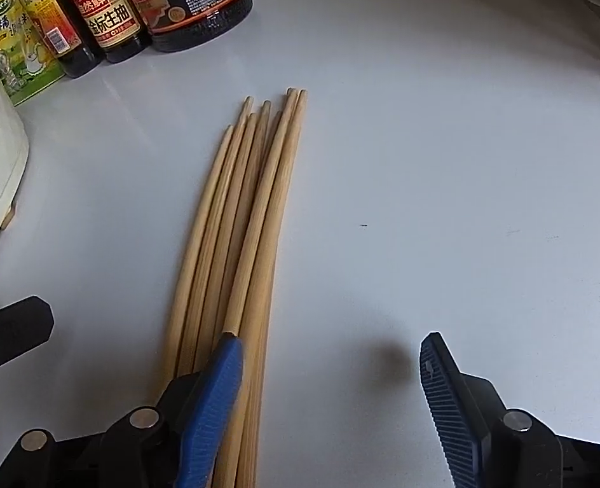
Query: distance the spot at pixel (316, 81) and the spot at pixel (411, 342)
(1) 17 cm (2) 30 cm (3) 54 cm
Result: (1) 17 cm
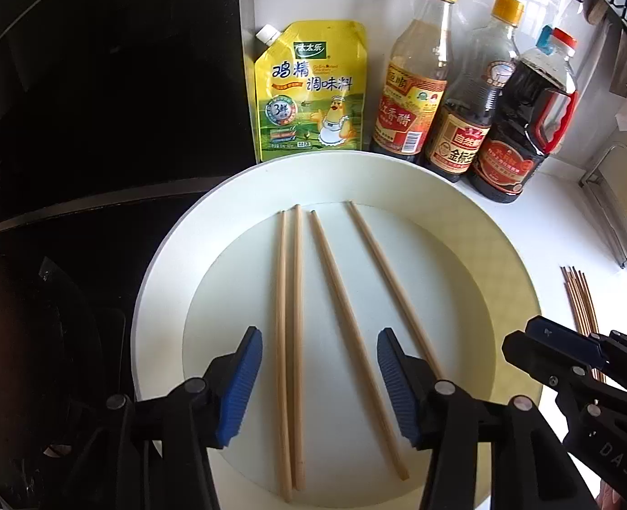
Query: distance the spot at pixel (179, 182) and the spot at pixel (292, 203)
(1) 44 cm (2) 15 cm (3) 22 cm (4) 31 cm
Result: (2) 15 cm
